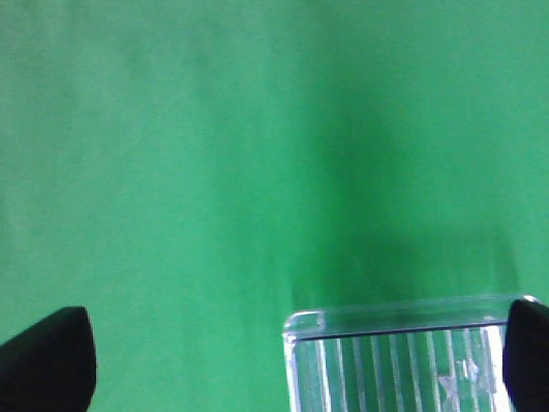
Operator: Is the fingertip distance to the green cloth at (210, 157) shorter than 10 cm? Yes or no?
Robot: no
